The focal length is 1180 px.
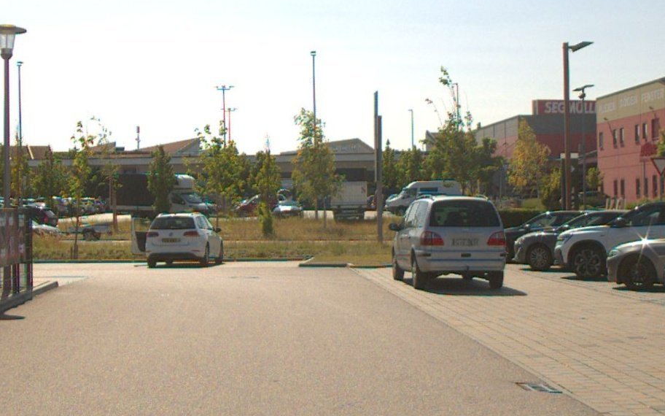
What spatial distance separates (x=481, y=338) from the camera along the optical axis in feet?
47.0

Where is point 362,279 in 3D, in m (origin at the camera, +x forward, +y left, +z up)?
(25.46, -0.62, -1.46)

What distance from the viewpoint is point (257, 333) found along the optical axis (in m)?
14.0

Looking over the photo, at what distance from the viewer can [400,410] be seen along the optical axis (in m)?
8.86

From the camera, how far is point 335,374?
10756mm

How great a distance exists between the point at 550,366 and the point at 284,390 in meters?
3.56

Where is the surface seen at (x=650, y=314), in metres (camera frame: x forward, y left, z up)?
(17.54, -4.61, -1.48)

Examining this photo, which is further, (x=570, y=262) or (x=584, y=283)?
(x=570, y=262)

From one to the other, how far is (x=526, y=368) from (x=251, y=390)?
3.34 m

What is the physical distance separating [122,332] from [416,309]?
5.85 metres

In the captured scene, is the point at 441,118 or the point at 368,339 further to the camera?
the point at 441,118

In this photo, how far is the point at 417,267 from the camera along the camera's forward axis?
23330 millimetres

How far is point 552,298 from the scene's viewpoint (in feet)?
68.0

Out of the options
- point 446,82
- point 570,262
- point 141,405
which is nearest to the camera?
point 141,405

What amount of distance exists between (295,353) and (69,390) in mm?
3309

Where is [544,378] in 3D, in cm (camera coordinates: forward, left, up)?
(1102, -194, -149)

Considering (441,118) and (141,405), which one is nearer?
(141,405)

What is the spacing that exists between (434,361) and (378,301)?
7628mm

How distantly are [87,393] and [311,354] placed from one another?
3438mm

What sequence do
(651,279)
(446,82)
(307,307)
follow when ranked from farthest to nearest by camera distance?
(446,82)
(651,279)
(307,307)

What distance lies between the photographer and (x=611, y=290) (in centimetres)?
2228

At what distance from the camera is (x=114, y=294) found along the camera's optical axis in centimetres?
1941

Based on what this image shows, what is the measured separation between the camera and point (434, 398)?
9574 mm
